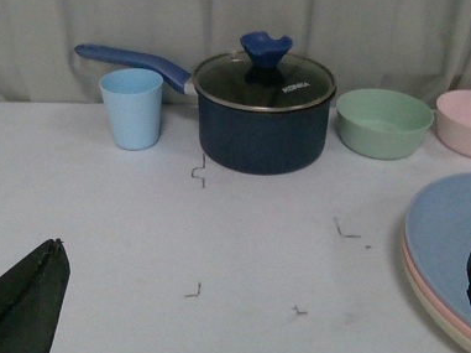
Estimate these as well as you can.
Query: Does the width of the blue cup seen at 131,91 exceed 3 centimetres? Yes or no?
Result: Yes.
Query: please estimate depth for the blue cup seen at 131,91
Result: 63.0 centimetres.
